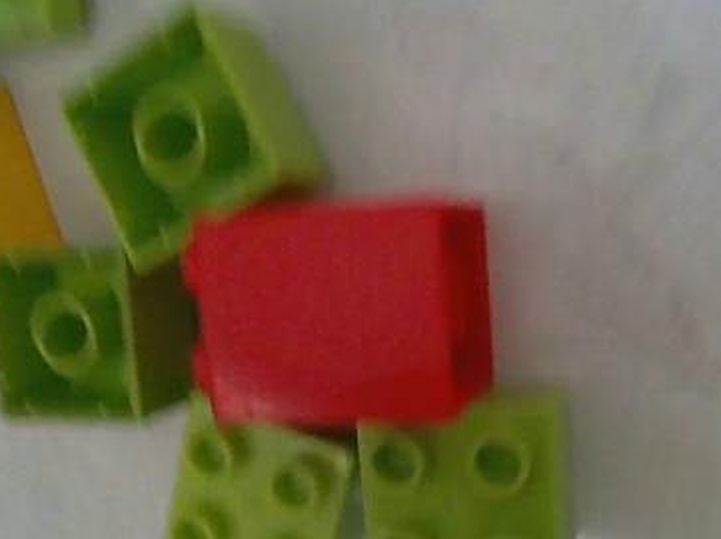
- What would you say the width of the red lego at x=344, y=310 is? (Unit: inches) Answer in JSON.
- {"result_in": 1.3}
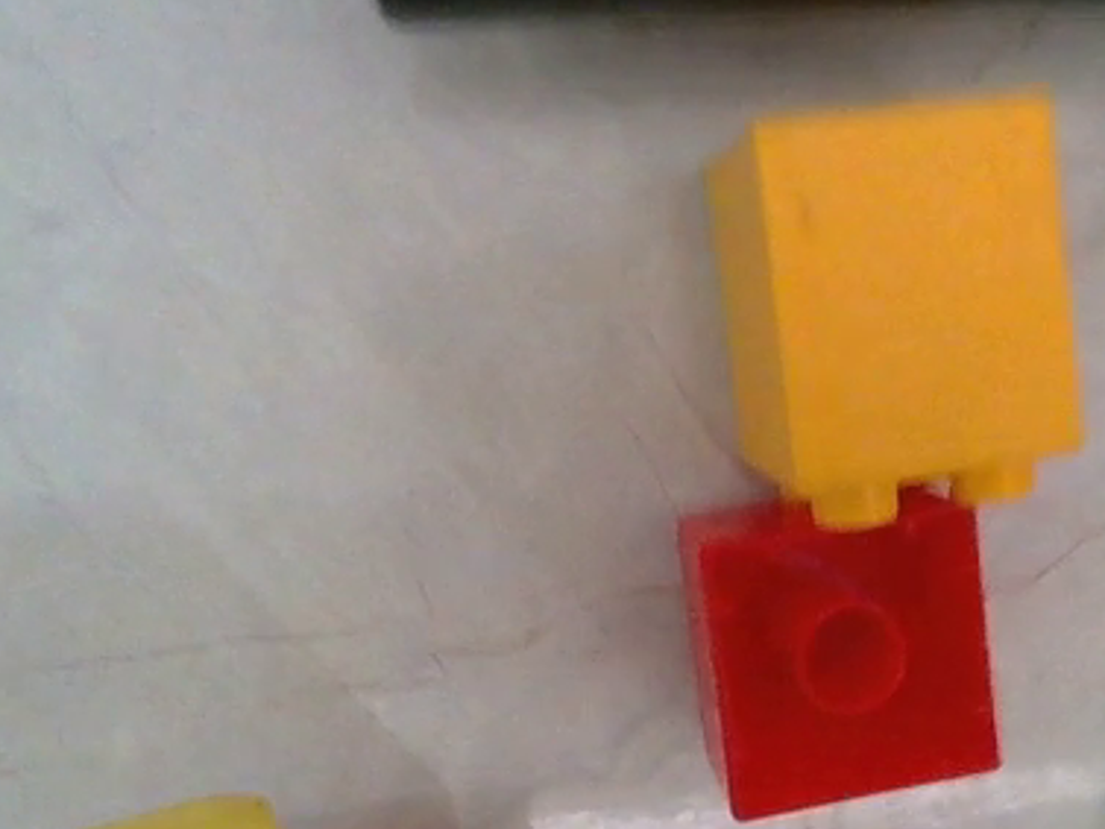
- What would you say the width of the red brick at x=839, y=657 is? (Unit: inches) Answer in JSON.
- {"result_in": 1.3}
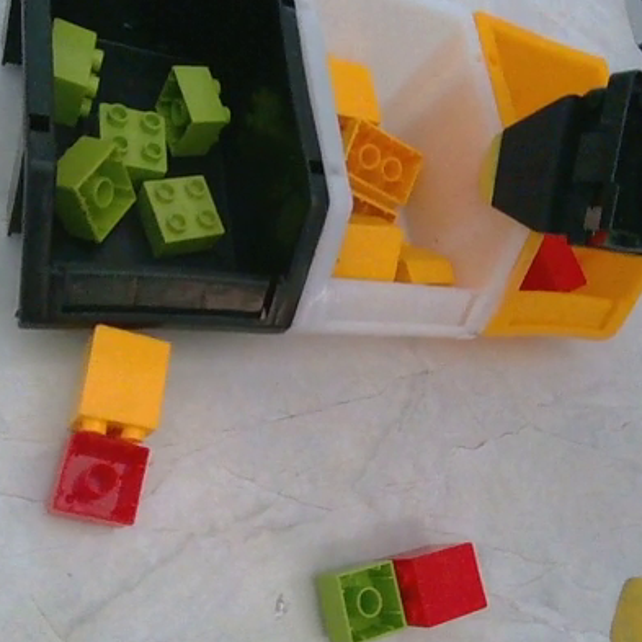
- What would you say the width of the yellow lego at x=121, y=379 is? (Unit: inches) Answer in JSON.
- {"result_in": 1.3}
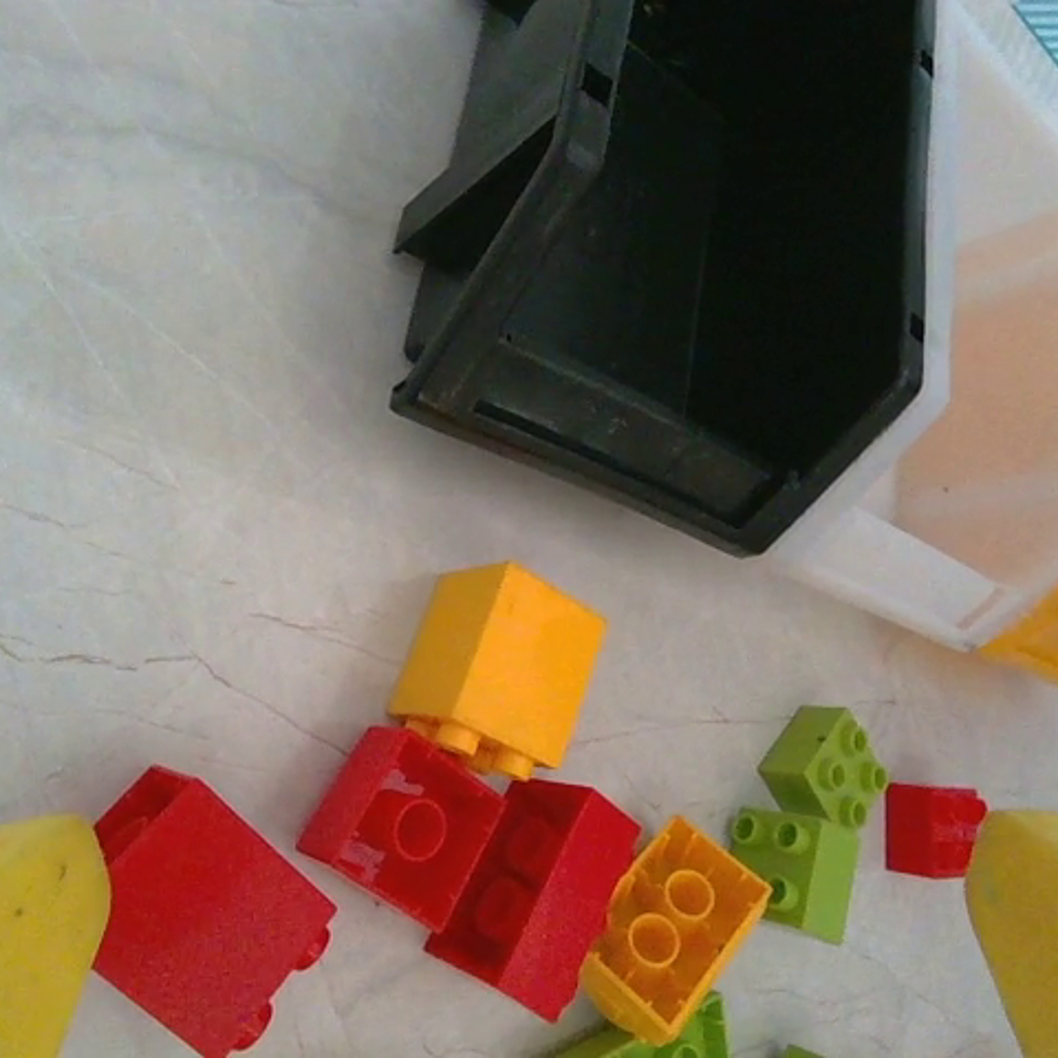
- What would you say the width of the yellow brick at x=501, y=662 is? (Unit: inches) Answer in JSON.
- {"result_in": 1.7}
